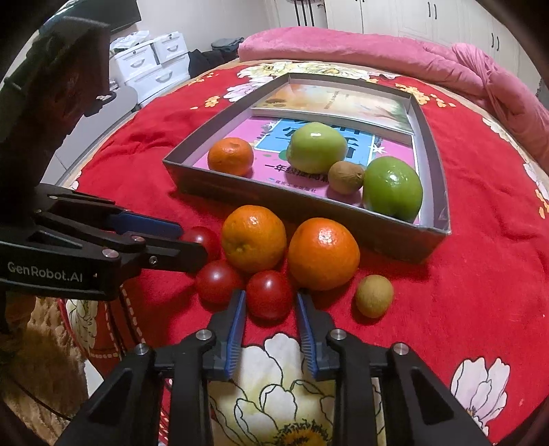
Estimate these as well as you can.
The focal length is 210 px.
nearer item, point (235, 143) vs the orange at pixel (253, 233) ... orange at pixel (253, 233)
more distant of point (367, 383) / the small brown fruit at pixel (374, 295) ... small brown fruit at pixel (374, 295)
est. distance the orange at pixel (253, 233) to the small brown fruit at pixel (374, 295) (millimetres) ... 74
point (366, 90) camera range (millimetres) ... 257
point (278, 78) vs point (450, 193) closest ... point (450, 193)
